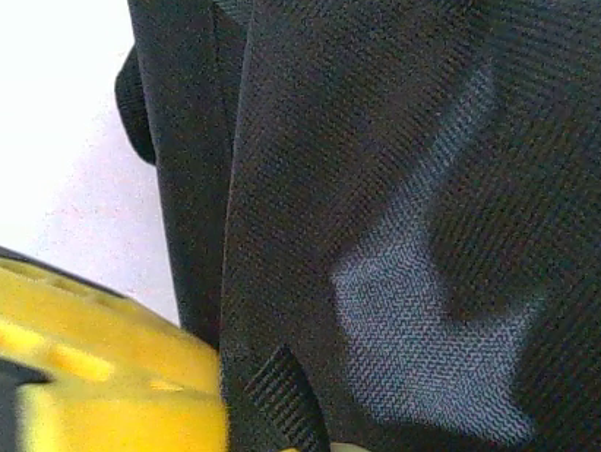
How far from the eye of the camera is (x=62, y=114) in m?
0.285

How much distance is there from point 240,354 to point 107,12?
21.1 cm

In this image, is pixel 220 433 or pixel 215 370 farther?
pixel 215 370

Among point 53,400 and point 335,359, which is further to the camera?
point 335,359

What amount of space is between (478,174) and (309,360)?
0.158 ft

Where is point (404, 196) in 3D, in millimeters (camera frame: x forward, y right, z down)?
(100, 18, -5)

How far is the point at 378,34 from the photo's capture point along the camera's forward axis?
10.9 cm

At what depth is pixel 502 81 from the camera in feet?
0.289

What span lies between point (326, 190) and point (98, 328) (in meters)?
0.063

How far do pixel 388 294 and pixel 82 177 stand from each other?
212 mm

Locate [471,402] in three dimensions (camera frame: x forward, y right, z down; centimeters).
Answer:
(8.7, 2.7, 2.8)

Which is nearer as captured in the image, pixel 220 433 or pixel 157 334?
pixel 220 433

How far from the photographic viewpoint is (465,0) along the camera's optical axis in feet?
0.315

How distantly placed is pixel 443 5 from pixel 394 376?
0.209 ft

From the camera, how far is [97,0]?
28.2cm

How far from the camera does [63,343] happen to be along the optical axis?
99 millimetres

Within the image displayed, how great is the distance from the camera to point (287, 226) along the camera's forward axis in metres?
0.119

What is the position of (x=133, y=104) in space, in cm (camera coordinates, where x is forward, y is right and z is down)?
(21.8, -6.2, -4.4)

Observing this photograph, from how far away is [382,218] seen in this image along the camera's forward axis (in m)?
0.103

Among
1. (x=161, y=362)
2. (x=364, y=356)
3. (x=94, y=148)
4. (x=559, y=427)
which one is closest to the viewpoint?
(x=559, y=427)

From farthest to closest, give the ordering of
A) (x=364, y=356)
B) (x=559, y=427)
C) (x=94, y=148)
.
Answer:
(x=94, y=148), (x=364, y=356), (x=559, y=427)

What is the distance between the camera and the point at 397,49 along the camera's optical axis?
0.106 meters

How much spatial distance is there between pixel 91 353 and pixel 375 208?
5.6 cm
